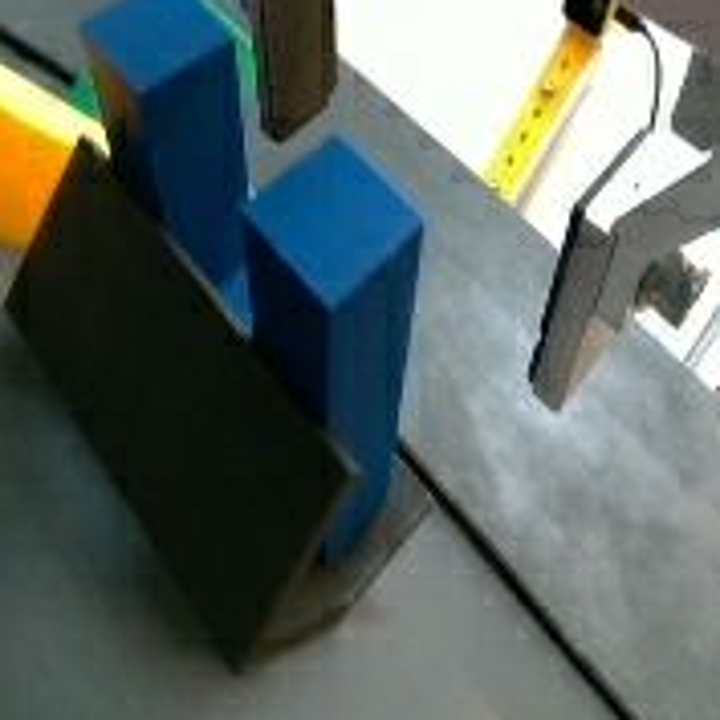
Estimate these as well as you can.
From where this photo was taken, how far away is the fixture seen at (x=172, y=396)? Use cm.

Approx. 17.1 cm.

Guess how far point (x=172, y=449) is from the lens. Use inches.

Approx. 6.7 in.

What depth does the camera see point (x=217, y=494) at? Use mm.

Approx. 163 mm.

